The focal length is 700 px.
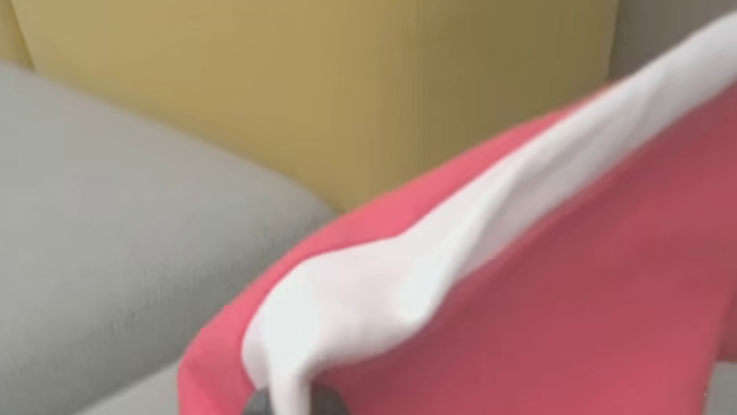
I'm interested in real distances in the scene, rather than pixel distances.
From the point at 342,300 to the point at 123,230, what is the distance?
1.903 ft

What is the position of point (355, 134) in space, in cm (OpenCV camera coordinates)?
(-1.4, -7.0, 72.4)

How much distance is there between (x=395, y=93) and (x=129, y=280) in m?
0.296

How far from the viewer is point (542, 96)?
74.6 centimetres

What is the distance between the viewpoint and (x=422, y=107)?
67.7cm

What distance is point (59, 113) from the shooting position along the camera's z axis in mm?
1003

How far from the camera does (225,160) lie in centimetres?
81.2

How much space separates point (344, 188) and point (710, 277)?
2.086ft

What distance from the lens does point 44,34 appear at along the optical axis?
131.3 centimetres

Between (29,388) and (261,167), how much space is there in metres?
0.372

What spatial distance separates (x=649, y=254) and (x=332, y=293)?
62mm

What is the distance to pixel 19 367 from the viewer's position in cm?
50.2

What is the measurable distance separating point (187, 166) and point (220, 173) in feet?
0.144

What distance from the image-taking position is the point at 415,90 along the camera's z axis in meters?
0.671

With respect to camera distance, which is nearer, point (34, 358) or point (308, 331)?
point (308, 331)

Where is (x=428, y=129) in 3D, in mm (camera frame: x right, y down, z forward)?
(54, -70, 686)

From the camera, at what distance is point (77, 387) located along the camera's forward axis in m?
0.519

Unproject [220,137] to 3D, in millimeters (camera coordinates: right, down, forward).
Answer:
(-193, -90, 924)

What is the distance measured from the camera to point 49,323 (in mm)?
534
